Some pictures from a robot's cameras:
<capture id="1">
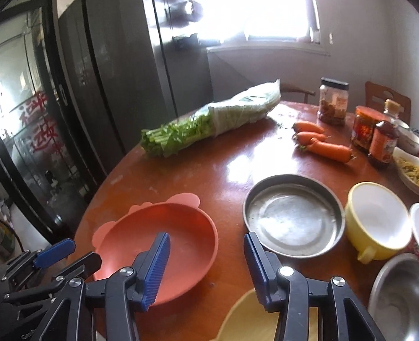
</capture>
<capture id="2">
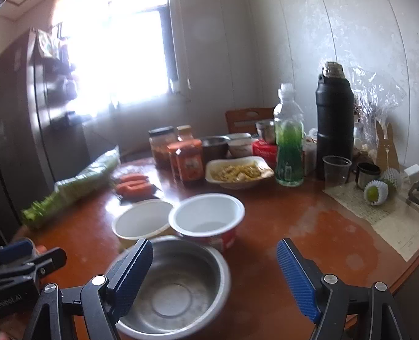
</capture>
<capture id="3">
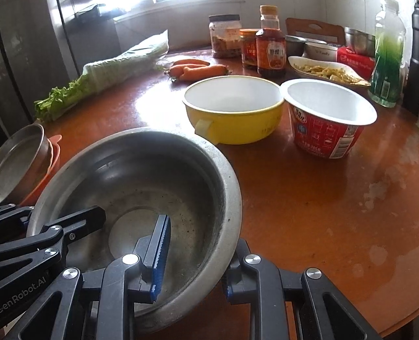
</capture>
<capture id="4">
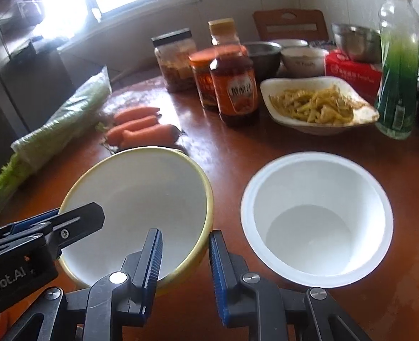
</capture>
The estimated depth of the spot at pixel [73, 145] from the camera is 40.8 cm.
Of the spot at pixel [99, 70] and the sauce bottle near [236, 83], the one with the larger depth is the spot at pixel [99, 70].
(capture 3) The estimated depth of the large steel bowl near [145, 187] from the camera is 16.2 cm.
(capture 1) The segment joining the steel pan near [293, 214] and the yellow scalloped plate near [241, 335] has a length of 16.9 cm.
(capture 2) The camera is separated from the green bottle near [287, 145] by 39.0 cm.
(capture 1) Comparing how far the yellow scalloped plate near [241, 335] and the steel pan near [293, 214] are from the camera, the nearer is the yellow scalloped plate.
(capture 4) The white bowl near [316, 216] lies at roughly 17.1 cm from the camera.
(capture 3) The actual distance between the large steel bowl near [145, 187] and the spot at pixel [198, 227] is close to 5.9 cm.
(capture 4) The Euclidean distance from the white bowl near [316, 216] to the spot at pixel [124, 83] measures 125.7 cm.
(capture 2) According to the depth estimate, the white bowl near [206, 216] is 30.8 cm from the camera.
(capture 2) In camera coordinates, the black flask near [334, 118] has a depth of 35.6 cm.
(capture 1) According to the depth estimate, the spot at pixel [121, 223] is 21.9 cm from the camera.
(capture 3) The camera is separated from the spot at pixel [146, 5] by 99.7 cm.
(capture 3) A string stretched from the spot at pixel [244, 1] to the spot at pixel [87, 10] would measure 98.6 cm.
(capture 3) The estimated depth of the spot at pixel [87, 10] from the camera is 66.2 cm.
